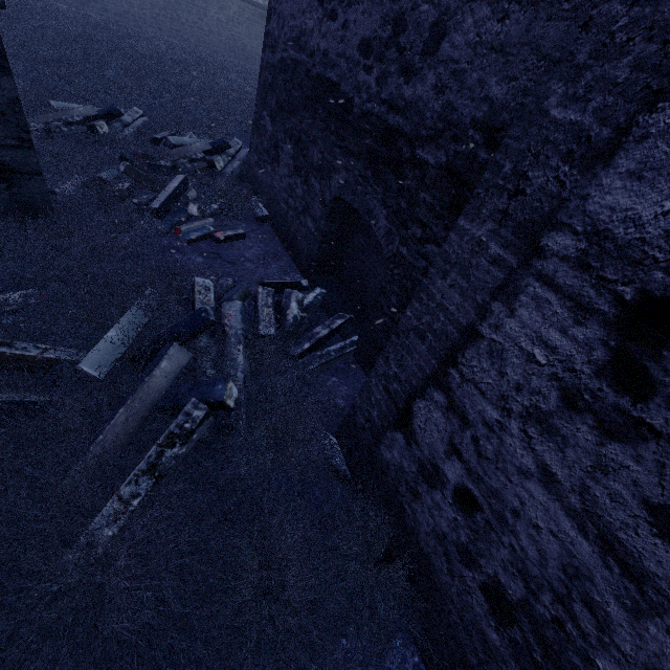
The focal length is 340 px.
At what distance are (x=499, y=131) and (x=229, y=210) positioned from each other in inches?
184

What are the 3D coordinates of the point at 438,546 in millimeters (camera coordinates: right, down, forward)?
(625, 1285, 2031)

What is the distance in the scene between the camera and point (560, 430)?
1378mm

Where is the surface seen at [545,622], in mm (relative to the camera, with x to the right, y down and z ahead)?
(936, 1275, 1486)

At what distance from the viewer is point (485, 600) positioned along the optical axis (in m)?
1.76

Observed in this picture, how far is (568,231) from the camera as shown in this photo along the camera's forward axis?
130 centimetres

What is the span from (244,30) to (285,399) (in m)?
25.3

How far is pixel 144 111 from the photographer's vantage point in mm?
7672

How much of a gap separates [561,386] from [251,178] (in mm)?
6750

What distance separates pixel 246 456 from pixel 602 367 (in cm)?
234

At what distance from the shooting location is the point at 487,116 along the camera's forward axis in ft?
7.70

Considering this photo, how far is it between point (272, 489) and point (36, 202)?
155 inches

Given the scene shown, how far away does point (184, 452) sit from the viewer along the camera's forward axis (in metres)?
2.36

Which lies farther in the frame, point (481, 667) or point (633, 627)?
point (481, 667)

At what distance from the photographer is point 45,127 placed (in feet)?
17.2

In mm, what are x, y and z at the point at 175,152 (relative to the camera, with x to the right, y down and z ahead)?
(-2850, -3261, 5980)

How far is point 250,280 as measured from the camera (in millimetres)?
4715

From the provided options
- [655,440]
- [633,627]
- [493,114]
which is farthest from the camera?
[493,114]

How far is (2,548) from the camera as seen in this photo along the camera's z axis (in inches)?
70.3

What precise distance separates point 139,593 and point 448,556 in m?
1.73

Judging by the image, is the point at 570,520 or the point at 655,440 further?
the point at 570,520

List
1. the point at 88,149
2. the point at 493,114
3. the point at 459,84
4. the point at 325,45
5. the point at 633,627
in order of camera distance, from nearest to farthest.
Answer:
the point at 633,627
the point at 493,114
the point at 459,84
the point at 325,45
the point at 88,149

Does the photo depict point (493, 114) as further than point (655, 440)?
Yes
